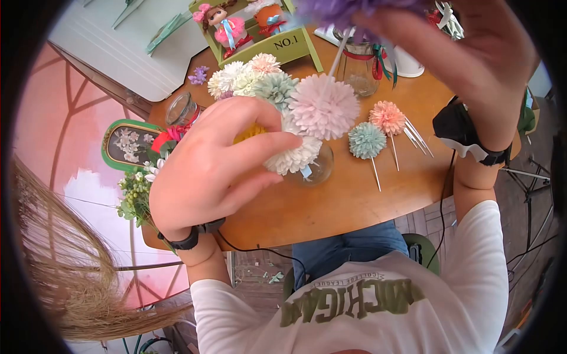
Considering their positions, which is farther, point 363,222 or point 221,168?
point 363,222

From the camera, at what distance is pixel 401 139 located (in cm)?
28.2

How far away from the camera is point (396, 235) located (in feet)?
1.60

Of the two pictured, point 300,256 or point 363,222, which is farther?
point 300,256

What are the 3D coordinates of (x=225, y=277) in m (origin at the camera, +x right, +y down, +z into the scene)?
(-0.123, 0.192, 0.290)

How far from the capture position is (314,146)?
0.533 feet

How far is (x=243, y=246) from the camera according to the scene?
33.0 cm

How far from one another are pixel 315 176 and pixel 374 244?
345mm

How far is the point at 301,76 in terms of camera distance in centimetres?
40.3

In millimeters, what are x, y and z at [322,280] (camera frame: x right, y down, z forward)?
(60, 189, 286)

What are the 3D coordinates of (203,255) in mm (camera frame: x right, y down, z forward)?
(-146, 134, 261)

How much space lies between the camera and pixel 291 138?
5.66 inches

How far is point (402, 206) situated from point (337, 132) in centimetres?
21.2

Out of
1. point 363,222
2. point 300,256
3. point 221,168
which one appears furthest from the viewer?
point 300,256

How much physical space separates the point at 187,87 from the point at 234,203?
63.7 cm

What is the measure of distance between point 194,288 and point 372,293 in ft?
0.91

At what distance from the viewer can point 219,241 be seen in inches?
13.21

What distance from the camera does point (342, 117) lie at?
13.9cm

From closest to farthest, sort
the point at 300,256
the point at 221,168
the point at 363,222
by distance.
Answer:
the point at 221,168 < the point at 363,222 < the point at 300,256

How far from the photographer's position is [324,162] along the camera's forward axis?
0.32 m

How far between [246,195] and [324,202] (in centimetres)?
18.7

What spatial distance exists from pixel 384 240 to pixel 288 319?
397 mm
